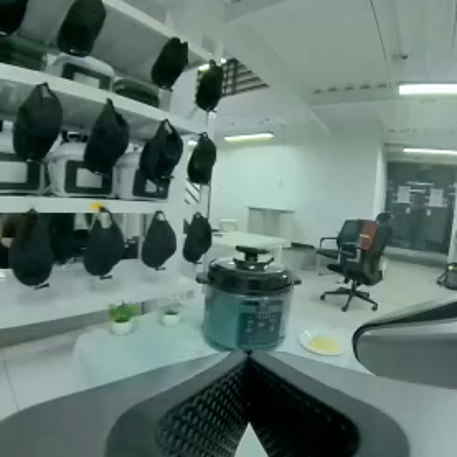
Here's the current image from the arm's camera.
the depth at the lid seen at (241, 276)? -> Approx. 618 mm.
Please estimate the real-world length of the lid seen at (241, 276), taking its longest visible dimension. -> Approx. 218 mm.
Work out how far the white shelf rack seen at (132, 38) is from the camera's viewpoint. -> Approx. 1014 mm.
